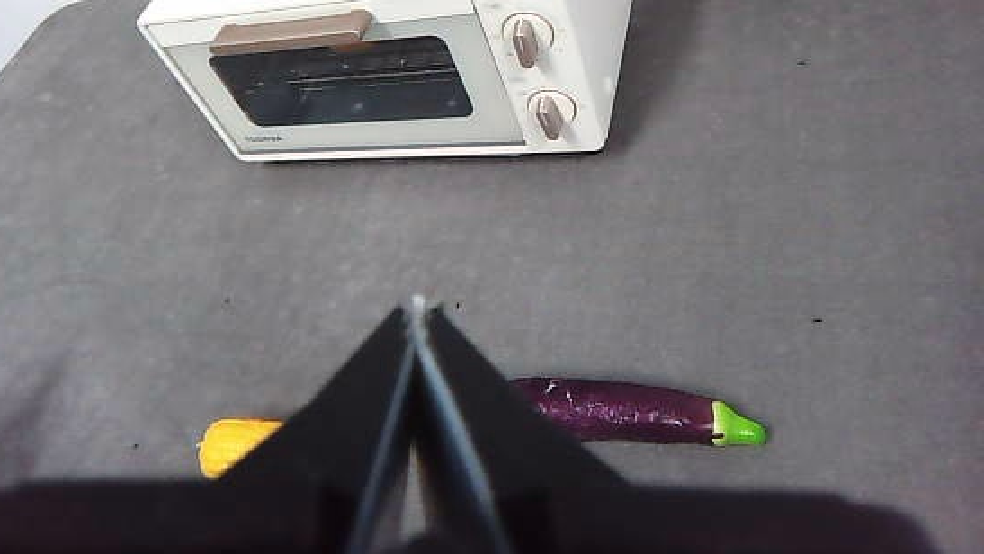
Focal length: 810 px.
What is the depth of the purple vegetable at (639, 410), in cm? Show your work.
Real size: about 3.4 cm
Edge pixels: (638, 441), (640, 383)
Apparent size = sqrt((640 - 638)^2 + (441 - 383)^2) = 58 px
Distance from the camera = focal length * real size / apparent size = 810 * 3.4 / 58 = 47.5 cm
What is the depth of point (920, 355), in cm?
48.8
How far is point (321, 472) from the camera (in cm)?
8.1
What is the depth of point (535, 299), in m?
0.60
